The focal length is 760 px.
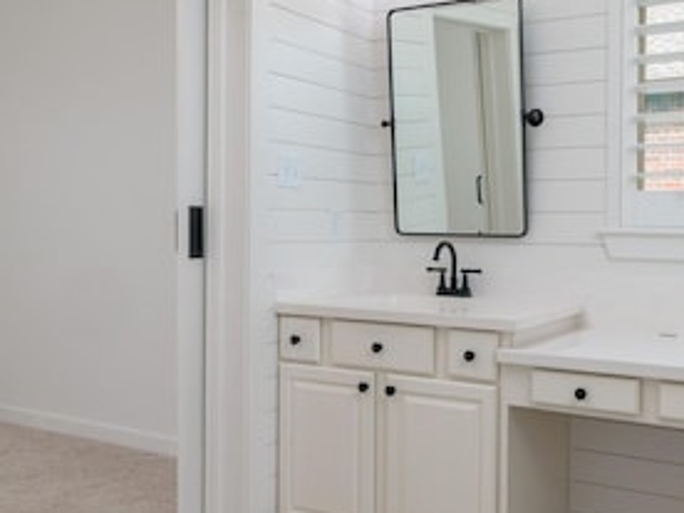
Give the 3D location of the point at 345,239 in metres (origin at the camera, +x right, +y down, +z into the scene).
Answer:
(0.04, -0.07, 3.22)

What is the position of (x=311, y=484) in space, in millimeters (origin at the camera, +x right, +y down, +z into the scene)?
(-87, 809, 2829)

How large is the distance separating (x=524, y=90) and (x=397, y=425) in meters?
1.32

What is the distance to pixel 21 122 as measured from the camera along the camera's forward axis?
5013mm

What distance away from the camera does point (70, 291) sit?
15.7 feet

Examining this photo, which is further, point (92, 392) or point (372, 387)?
point (92, 392)

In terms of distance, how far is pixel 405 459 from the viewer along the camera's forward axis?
102 inches

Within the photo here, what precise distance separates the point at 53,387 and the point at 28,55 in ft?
6.34

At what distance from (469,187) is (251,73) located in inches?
35.3

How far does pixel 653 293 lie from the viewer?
2.53 m

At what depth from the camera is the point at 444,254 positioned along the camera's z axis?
10.1 feet

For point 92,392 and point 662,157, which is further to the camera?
point 92,392

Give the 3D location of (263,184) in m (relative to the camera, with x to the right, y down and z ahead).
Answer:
(-0.25, -0.26, 2.85)

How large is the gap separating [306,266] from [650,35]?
1.54m

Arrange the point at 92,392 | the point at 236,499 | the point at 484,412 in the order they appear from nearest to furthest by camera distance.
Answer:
the point at 484,412 < the point at 236,499 < the point at 92,392

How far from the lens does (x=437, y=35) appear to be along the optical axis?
9.98 feet

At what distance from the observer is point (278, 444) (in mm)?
2939

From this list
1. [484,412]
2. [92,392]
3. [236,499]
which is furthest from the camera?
[92,392]

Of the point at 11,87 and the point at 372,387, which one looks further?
the point at 11,87

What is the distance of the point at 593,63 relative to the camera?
8.71ft

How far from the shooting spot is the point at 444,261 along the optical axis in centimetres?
308

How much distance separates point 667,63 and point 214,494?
2225 mm

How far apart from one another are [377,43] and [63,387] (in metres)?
2.80
